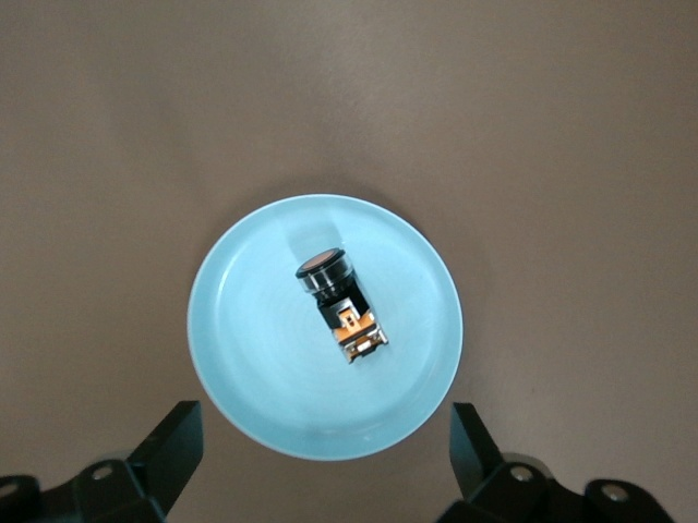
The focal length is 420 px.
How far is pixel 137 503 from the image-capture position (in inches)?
3.46

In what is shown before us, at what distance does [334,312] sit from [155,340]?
14.7 centimetres

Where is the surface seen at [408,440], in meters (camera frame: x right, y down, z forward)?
(0.042, 0.131, 0.316)

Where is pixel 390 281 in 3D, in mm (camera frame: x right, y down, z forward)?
(26, 11, 290)

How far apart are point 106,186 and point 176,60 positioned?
0.100 meters

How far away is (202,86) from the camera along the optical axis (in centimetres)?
28.1

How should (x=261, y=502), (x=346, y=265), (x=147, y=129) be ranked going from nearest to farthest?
(x=346, y=265), (x=147, y=129), (x=261, y=502)

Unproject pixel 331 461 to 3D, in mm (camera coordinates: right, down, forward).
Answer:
(-15, 140, 300)

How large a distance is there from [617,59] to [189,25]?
0.277 meters

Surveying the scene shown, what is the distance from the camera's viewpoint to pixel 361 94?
27.7 centimetres

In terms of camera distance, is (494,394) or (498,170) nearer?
(498,170)

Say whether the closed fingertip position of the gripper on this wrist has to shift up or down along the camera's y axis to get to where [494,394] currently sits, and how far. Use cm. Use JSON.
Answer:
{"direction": "down", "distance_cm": 3.2}

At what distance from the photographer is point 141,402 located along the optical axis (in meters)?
0.323

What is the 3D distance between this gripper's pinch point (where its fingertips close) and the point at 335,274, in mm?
112

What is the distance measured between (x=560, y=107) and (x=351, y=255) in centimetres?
16.7

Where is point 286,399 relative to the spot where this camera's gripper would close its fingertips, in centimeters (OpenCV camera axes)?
(-3.8, 3.5, 14.4)

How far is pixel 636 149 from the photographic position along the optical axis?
0.899 feet

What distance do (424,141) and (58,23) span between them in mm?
256

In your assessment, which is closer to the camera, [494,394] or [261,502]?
[494,394]

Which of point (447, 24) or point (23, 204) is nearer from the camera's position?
point (447, 24)

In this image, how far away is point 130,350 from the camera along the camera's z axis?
31.6cm

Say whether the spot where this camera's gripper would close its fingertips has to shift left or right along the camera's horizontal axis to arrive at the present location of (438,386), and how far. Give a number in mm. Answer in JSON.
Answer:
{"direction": "right", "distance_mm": 70}

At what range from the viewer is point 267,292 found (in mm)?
298

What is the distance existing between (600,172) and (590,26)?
91 mm

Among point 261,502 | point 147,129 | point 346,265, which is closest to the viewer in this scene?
point 346,265

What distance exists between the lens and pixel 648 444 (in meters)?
0.307

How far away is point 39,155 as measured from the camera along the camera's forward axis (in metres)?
0.295
